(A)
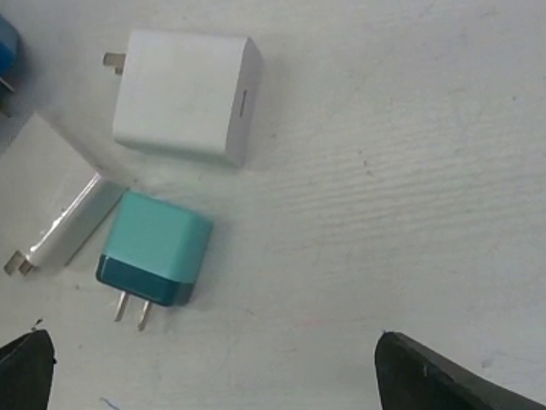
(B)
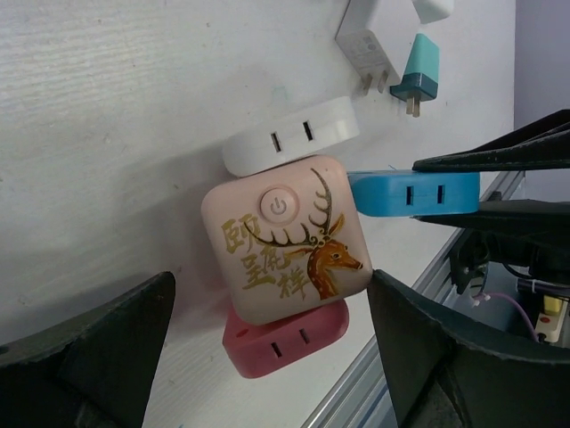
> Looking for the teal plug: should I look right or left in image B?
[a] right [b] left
[a] right
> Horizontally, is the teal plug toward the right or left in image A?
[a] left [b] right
[a] left
